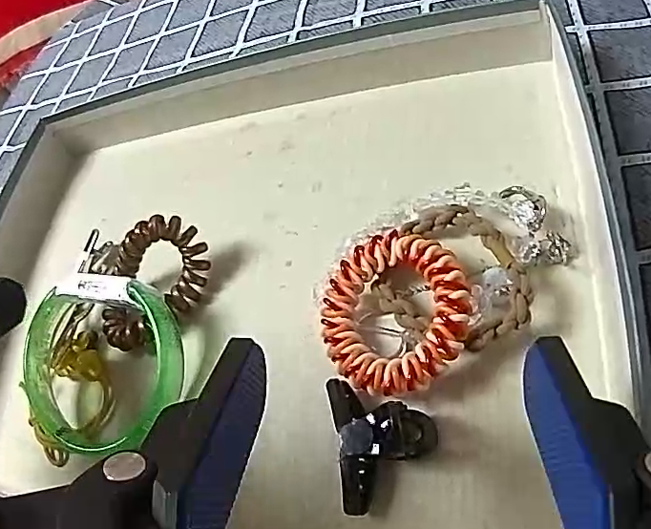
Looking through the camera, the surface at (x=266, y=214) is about 24.9 centimetres away.
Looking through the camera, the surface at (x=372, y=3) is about 31.1 centimetres away.
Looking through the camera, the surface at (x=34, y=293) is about 28.4 centimetres away.
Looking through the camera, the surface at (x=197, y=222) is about 26.3 centimetres away.
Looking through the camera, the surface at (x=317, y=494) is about 17.9 centimetres away.
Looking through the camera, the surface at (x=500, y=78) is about 24.3 centimetres away.
